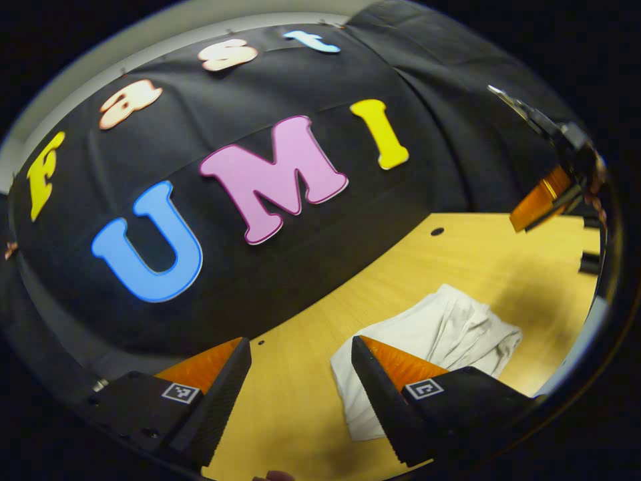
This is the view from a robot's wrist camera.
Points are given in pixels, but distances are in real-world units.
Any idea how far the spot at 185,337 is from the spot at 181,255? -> 34.2 centimeters
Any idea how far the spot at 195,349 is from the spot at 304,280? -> 48.9 centimeters
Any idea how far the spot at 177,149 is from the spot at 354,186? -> 55.4 centimeters
